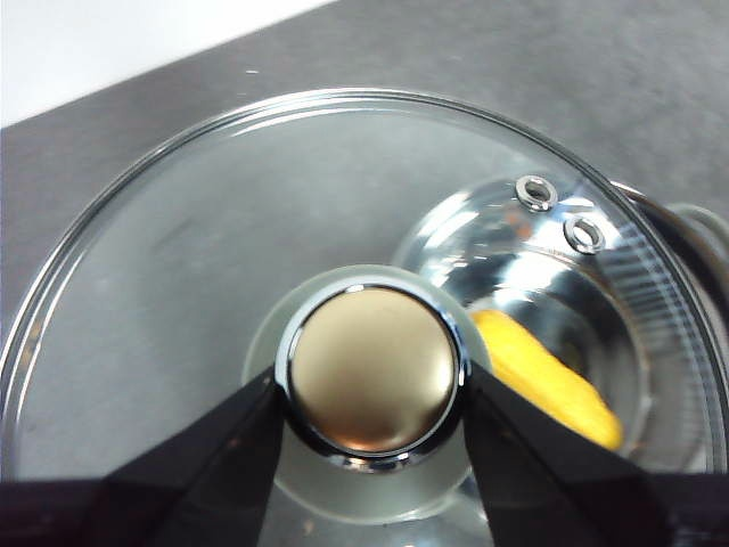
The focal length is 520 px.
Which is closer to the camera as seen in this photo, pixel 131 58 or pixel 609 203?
pixel 609 203

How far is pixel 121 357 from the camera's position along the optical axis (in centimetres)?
44.1

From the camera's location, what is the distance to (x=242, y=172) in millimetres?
456

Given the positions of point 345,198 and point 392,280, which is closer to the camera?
point 392,280

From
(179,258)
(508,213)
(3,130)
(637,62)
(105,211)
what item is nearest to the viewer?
(105,211)

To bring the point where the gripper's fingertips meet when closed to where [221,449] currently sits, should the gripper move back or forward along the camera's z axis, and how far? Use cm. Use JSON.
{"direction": "back", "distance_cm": 3.6}

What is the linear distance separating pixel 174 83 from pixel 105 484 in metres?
0.573

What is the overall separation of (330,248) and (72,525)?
0.434 m

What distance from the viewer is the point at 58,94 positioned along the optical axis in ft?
1.647

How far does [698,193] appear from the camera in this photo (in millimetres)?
537

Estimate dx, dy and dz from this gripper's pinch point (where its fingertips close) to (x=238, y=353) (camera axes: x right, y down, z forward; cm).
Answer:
(-12.0, 4.1, 33.5)

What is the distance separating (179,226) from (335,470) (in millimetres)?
376

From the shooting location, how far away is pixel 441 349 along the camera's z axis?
0.111 meters

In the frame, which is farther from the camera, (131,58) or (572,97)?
(572,97)

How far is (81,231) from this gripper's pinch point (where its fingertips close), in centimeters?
10.4

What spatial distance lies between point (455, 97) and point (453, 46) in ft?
0.239

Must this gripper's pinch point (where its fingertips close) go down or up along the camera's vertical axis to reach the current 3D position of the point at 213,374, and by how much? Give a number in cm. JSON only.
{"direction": "down", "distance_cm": 5.6}

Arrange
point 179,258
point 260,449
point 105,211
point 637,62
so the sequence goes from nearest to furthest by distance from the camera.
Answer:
point 260,449 < point 105,211 < point 179,258 < point 637,62

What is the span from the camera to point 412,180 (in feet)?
1.476

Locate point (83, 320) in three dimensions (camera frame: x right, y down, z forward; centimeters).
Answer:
(-25.1, 4.0, 45.1)

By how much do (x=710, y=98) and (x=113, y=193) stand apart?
0.654 m

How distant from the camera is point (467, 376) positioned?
0.118m

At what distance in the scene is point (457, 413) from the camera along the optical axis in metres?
0.110

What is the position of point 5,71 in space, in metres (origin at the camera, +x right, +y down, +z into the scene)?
(-0.324, -0.179, 0.454)

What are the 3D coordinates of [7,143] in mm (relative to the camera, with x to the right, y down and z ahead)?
(-362, -130, 512)

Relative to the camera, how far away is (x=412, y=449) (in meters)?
0.105

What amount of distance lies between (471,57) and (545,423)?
56.9cm
